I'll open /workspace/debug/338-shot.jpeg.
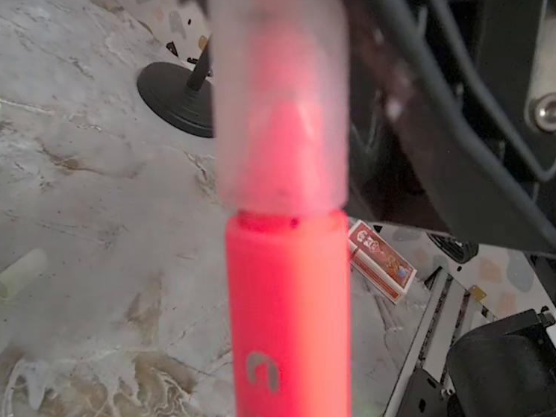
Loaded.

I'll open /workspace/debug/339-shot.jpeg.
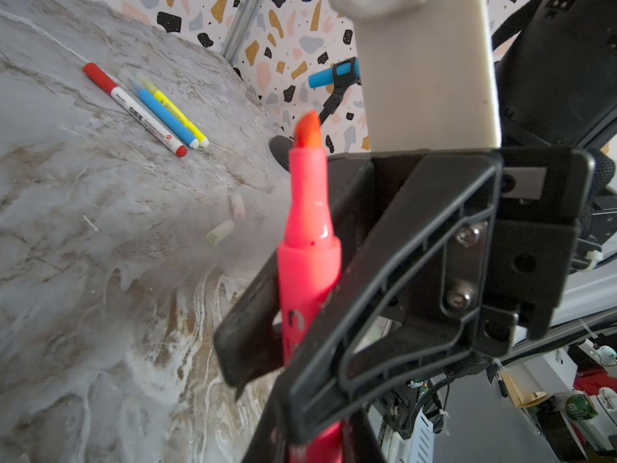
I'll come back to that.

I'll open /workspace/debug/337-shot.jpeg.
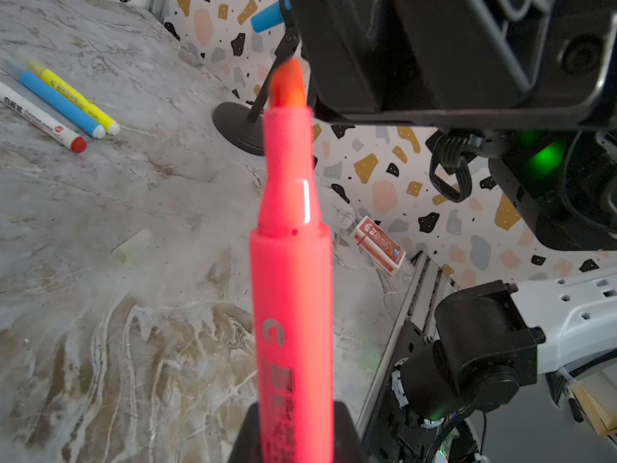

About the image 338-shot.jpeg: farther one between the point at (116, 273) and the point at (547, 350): The point at (116, 273).
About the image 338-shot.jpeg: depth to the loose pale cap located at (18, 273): 34.0cm.
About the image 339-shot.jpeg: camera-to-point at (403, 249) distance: 6.2cm.
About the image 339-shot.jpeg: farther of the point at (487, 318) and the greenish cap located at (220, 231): The greenish cap located at (220, 231).
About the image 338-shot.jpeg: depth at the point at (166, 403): 33.1cm.
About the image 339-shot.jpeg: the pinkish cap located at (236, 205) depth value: 38.1cm.
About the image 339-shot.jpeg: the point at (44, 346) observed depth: 17.6cm.
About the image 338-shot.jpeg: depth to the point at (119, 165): 46.8cm.
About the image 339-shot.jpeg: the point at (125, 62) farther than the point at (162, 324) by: 18.6cm.
